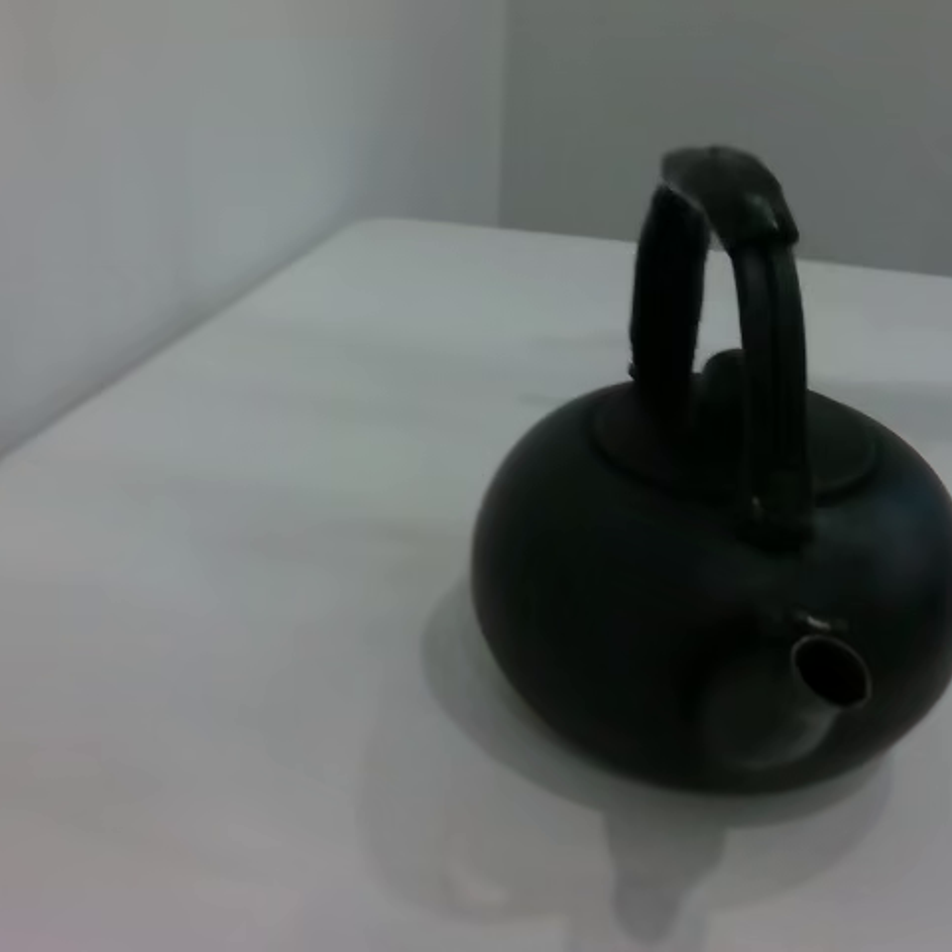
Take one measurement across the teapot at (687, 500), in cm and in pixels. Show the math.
Real size: about 11.5 cm
Endpoints: (476, 617), (855, 409)
Apparent size = sqrt((855 - 476)^2 + (617 - 409)^2) = 432 px
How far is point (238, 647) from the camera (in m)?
0.391
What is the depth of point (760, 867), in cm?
30.4
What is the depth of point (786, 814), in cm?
32.0
